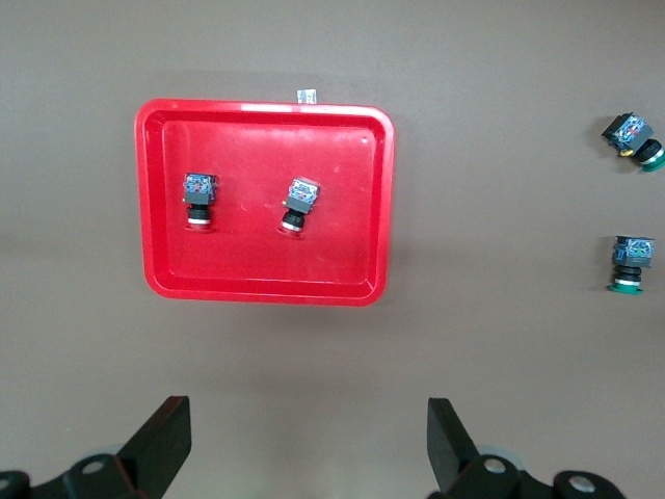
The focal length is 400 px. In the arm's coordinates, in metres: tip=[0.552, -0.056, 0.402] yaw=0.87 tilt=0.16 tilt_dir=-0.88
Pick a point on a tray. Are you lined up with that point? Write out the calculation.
Tray: pixel (255, 146)
Spot straight below the gripper: (336, 226)
Error right in the picture ≈ -0.106 m
Error up in the picture ≈ 0.112 m
Picture right, in the arm's axes = (cos(yaw), sin(yaw)) = (cos(0.87), sin(0.87)) = (0.645, 0.764)
Picture up, in the arm's axes = (-sin(yaw), cos(yaw)) = (-0.764, 0.645)
Move = error right × picture right + error up × picture up = -0.106 × (0.645, 0.764) + 0.112 × (-0.764, 0.645) = (-0.154, -0.009) m
Goal = tip + move = (0.552, -0.056) + (-0.154, -0.009) = (0.398, -0.065) m
Distance to move = √((-0.154)² + (-0.009)²) = 0.154 m
Lined up (within 0.02 m)? 0.154 ≥ 0.02, so no
